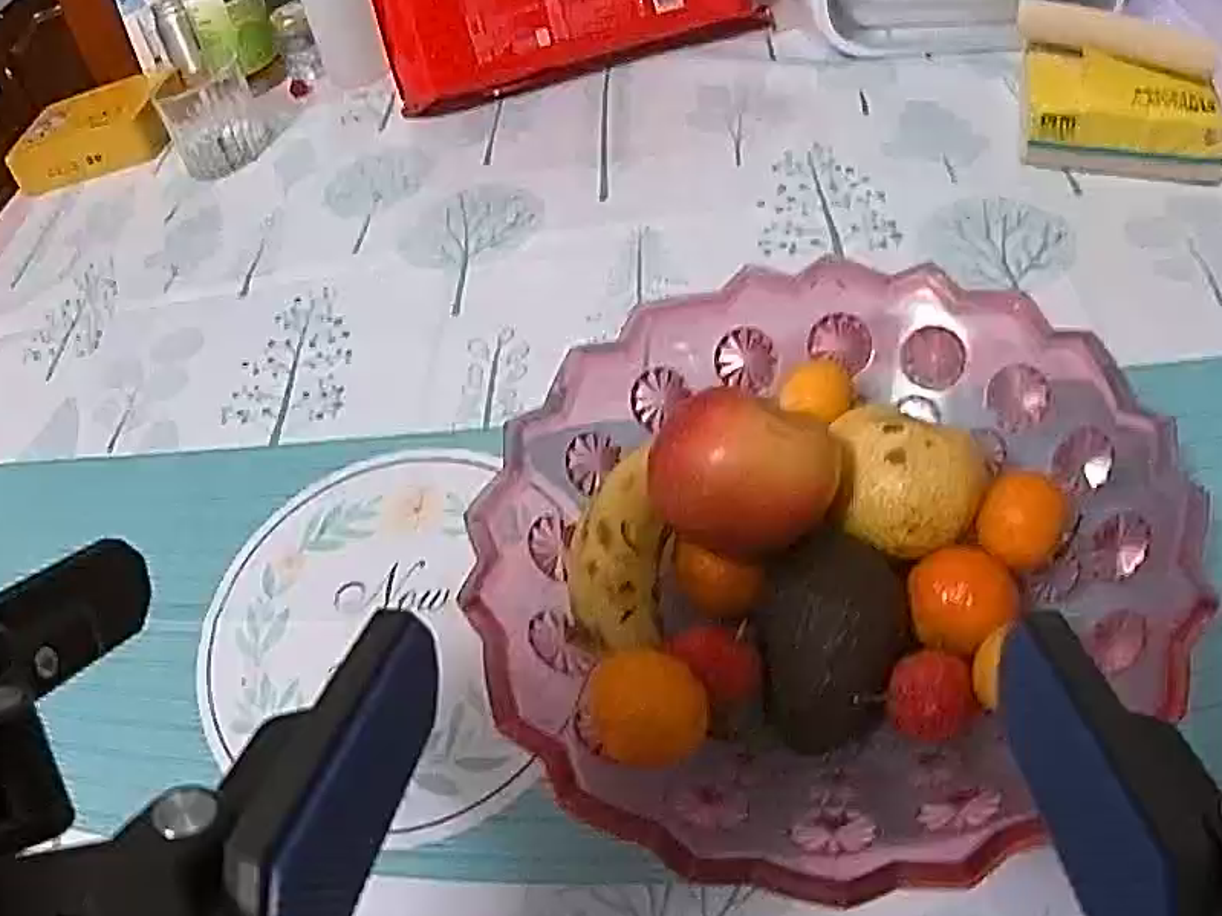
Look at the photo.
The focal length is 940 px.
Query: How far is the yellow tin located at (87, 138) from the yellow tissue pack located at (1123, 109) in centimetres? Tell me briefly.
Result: Roughly 85.4 cm.
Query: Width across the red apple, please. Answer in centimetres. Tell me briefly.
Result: Somewhere near 7.0 cm.
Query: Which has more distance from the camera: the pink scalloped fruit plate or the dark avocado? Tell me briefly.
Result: The pink scalloped fruit plate, it's more distant.
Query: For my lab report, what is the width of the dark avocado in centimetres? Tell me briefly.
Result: That'd be about 5.4 cm.
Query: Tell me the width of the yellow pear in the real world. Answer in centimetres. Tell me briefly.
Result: Just about 5.3 cm.
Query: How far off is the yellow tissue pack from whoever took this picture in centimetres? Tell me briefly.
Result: Depth: 52.2 cm.
